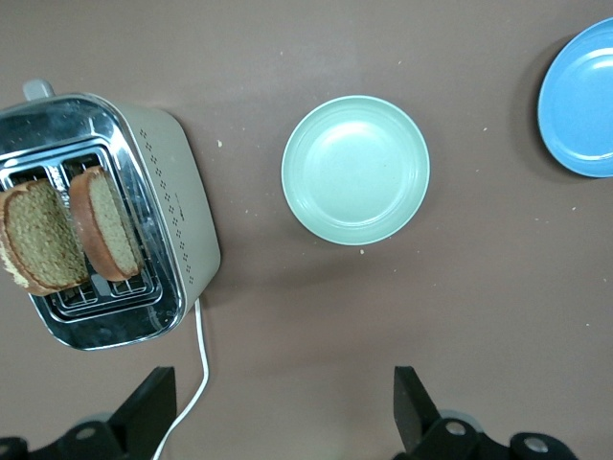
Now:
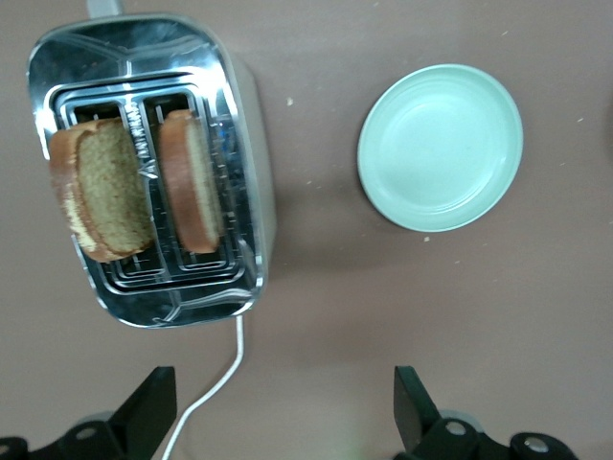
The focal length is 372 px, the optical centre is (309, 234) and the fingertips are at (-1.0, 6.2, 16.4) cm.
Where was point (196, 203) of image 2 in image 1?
[103, 241]
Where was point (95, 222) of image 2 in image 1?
[25, 263]
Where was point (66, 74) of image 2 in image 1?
[0, 148]
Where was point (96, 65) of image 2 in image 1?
[22, 140]
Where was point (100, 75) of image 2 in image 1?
[26, 146]
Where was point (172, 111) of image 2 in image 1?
[88, 168]
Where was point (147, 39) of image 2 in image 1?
[59, 115]
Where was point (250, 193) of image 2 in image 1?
[159, 227]
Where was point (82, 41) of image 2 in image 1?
[10, 122]
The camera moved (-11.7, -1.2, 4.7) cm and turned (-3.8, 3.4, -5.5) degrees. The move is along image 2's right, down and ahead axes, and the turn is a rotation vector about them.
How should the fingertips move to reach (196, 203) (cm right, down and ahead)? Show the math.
In image 1: (103, 241)
Lens distortion: small
With the camera's turn undone = (103, 241) rotated by (3.8, -3.4, 5.5) degrees = (74, 195)
Shift in x = 74 - 196 = -122 px
Pixels from centre = 74 - 309 = -235 px
Depth = (focal length * move right - pixels from centre * move ahead) / shift = (372 * (-11.7) - (-235) * 4.7) / (-122) = (-4352.4 - (-1104.5)) / (-122) = -3247.9 / (-122) = 26.6 cm
Right of the camera = (x - centre x) * depth / focal length = (196 - 309) * 26.6 / 372 = -8.1 cm
Down from the camera = (y - centre y) * depth / focal length = (203 - 234) * 26.6 / 372 = -2.2 cm
From the fingertips = (right, down, depth) - fingertips = (-8.1, -2.2, 26.6) - (-1.0, 6.2, 16.4) = (-7.1, -8.4, 10.2) cm
Would closing now pinch that exact spot? no
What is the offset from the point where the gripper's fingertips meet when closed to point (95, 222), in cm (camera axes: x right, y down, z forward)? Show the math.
In image 1: (25, 263)
Lens distortion: small
With the camera's turn undone = (25, 263) rotated by (3.8, -3.4, 5.5) degrees = (-12, 209)
Shift in x = -12 - 95 = -107 px
Pixels from centre = -12 - 309 = -321 px
Depth = (focal length * move right - pixels from centre * move ahead) / shift = (372 * (-11.7) - (-321) * 4.7) / (-107) = (-4352.4 - (-1508.7)) / (-107) = -2843.7 / (-107) = 26.6 cm
Right of the camera ≈ -15.5 cm
Down from the camera ≈ -0.8 cm
From the fingertips = (right, down, depth) - fingertips = (-15.5, -0.8, 26.6) - (-1.0, 6.2, 16.4) = (-14.5, -7.0, 10.2) cm
Would closing now pinch that exact spot? no
